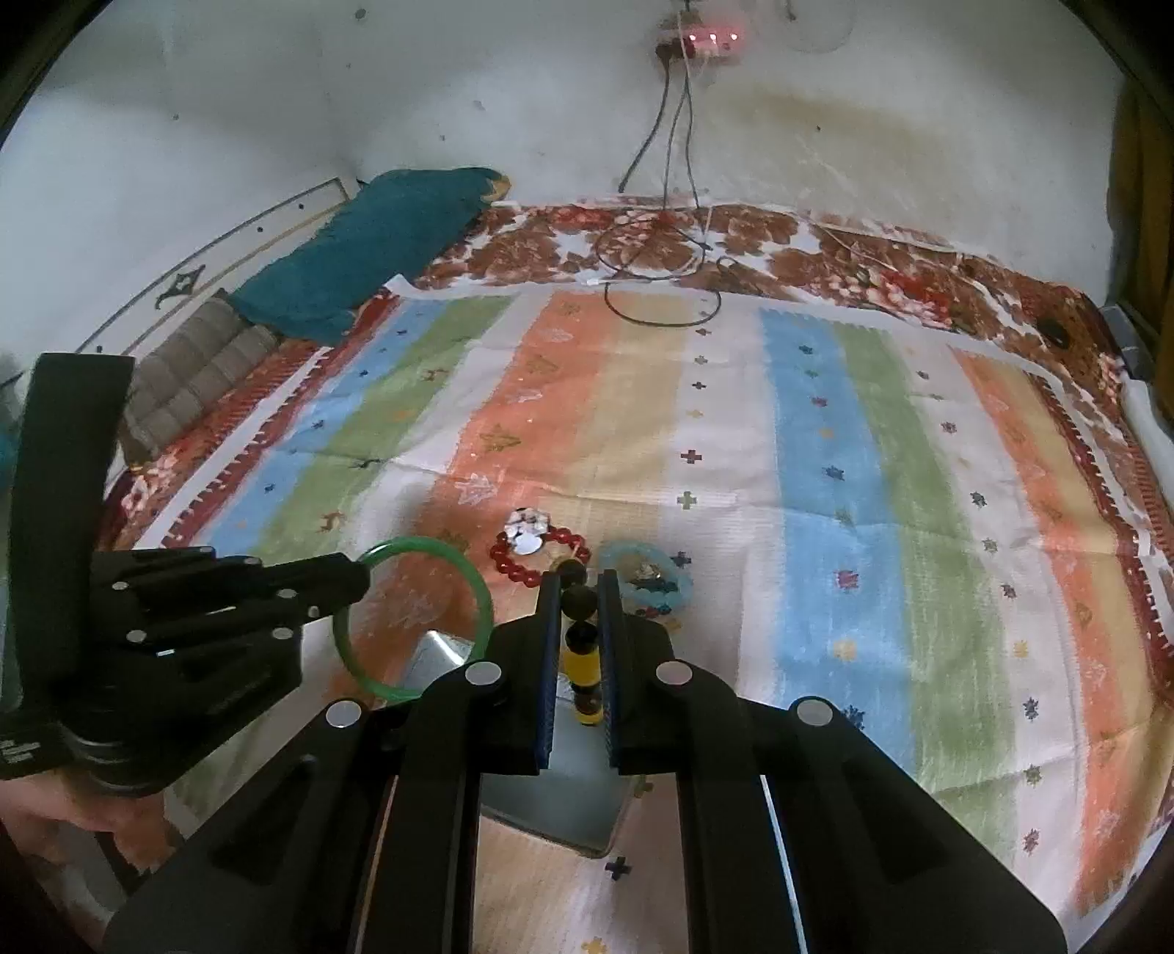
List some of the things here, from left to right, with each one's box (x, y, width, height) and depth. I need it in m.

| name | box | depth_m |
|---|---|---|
| teal pillow | [227, 168, 274, 177] | 0.758 |
| red bead bracelet | [489, 526, 102, 62] | 0.357 |

